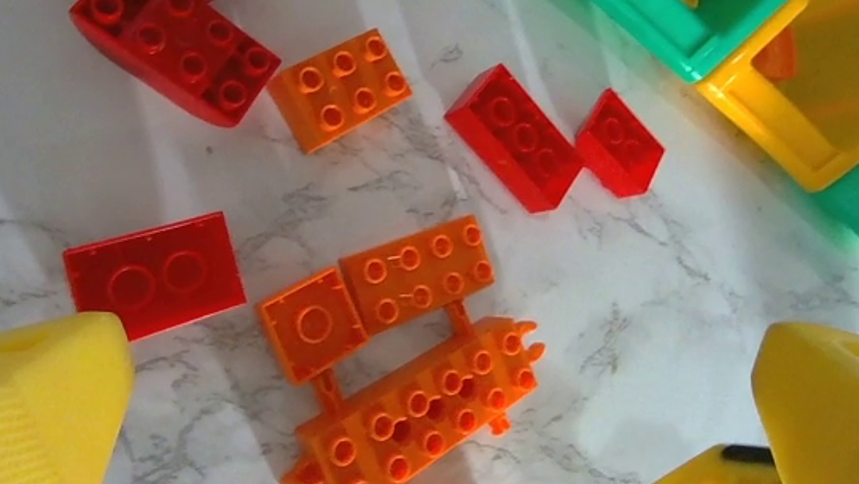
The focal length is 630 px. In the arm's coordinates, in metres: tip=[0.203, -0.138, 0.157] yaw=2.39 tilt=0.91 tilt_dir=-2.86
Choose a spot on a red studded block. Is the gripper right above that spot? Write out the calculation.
Red studded block: pixel (493, 117)
Where the gripper would land: (223, 316)
Error right in the image ≈ 0.110 m
Error up in the image ≈ 0.085 m
Image right, in the arm's axes = (cos(yaw), sin(yaw)) = (cos(2.39), sin(2.39)) = (-0.731, 0.683)
Image up, in the arm's axes = (-sin(yaw), cos(yaw)) = (-0.683, -0.731)
Move = error right × image right + error up × image up = 0.110 × (-0.731, 0.683) + 0.085 × (-0.683, -0.731) = (-0.138, 0.013) m
Goal = tip + move = (0.203, -0.138) + (-0.138, 0.013) = (0.065, -0.125) m
Distance to move = √((-0.138)² + 0.013²) = 0.139 m
Lined up (within 0.02 m)? 0.139 ≥ 0.02, so no
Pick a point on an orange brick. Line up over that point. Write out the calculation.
Orange brick: pixel (342, 88)
Where the gripper would land: (223, 316)
Error right in the image ≈ 0.040 m
Error up in the image ≈ 0.085 m
Image right, in the arm's axes = (cos(yaw), sin(yaw)) = (cos(2.39), sin(2.39)) = (-0.731, 0.683)
Image up, in the arm's axes = (-sin(yaw), cos(yaw)) = (-0.683, -0.731)
Move = error right × image right + error up × image up = 0.040 × (-0.731, 0.683) + 0.085 × (-0.683, -0.731) = (-0.087, -0.035) m
Goal = tip + move = (0.203, -0.138) + (-0.087, -0.035) = (0.116, -0.173) m
Distance to move = √((-0.087)² + (-0.035)²) = 0.094 m
Lined up before moving (within 0.02 m)? 0.094 ≥ 0.02, so no
